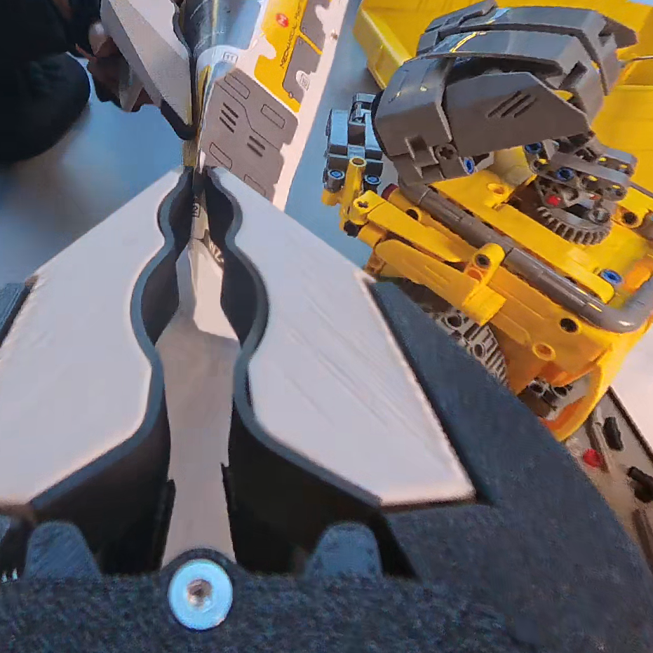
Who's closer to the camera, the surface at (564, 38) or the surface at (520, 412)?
The surface at (520, 412).
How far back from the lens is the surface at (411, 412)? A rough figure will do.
~8 centimeters.
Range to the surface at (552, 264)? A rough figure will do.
~22 centimeters.
